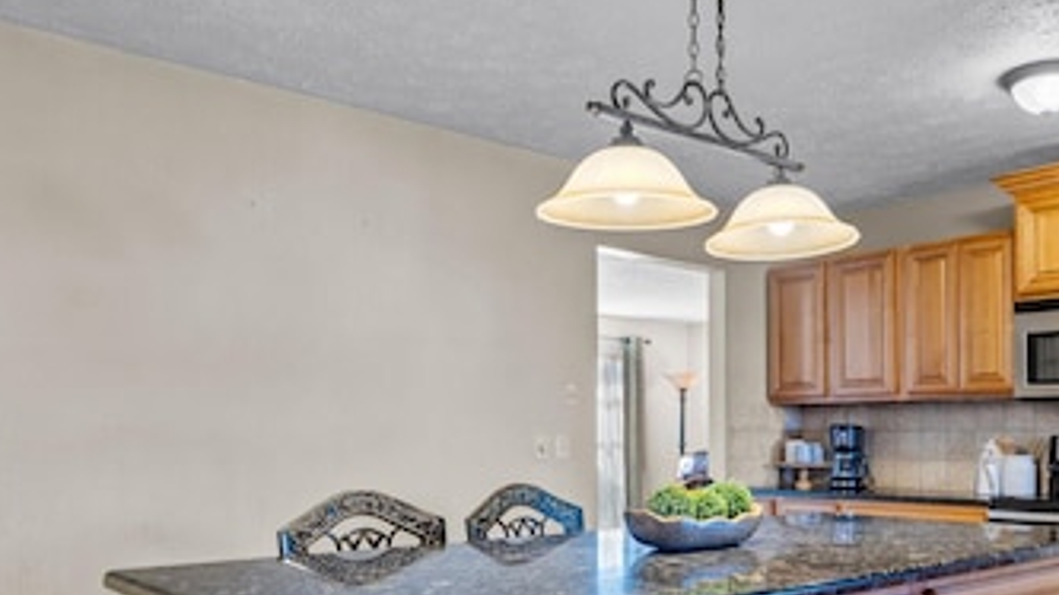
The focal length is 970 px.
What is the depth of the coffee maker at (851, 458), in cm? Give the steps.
Opposite edges: (849, 423), (848, 494)
True size ≈ 39.0 cm
Size in the image = √((849 − 848)² + (494 − 423)²) = 71 px
Depth = focal length × true size / size in the image = 970 × 39.0 / 71 = 532.8 cm
